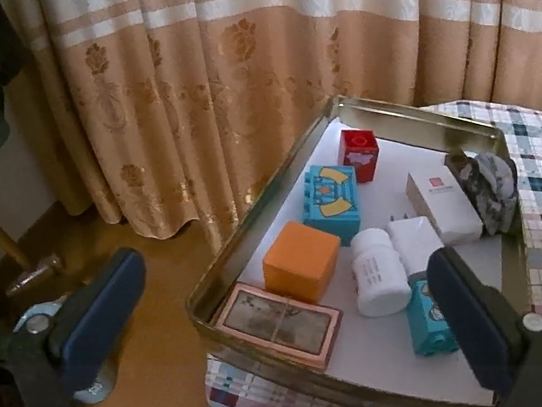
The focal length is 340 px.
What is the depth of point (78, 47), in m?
0.70
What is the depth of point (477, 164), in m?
0.24
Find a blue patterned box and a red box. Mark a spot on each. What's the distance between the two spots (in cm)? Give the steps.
Blue patterned box: at (330, 200), depth ≈ 25.5 cm
Red box: at (358, 156), depth ≈ 29.5 cm
Difference in the image plane ≈ 4.5 cm
Depth difference = 29.5 - 25.5 = 4.0 cm
Total distance = √(difference in the image plane² + depth difference²) = √(4.5² + 4.0²) = 6.0 cm
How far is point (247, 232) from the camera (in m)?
0.23
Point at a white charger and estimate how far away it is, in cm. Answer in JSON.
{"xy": [411, 237], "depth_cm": 23.1}
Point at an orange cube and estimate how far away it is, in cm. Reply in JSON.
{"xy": [302, 261], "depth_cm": 19.9}
